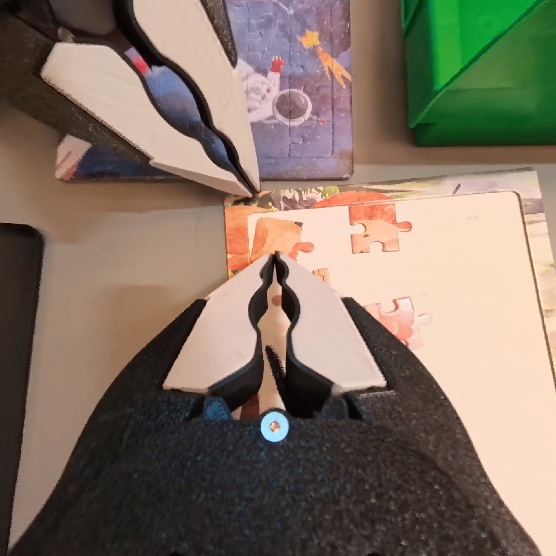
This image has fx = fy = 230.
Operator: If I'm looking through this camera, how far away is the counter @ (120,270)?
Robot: About 166 millimetres from the camera.
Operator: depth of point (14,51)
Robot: Estimated at 75 millimetres.
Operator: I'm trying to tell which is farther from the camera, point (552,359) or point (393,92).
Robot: It would be point (393,92).
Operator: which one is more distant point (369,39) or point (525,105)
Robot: It would be point (369,39).
